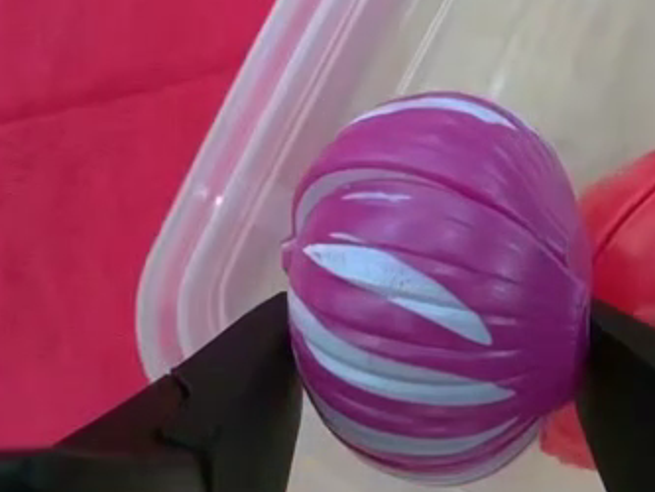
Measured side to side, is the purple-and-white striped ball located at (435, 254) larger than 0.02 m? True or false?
True.
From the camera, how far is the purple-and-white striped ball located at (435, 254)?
0.073 m.
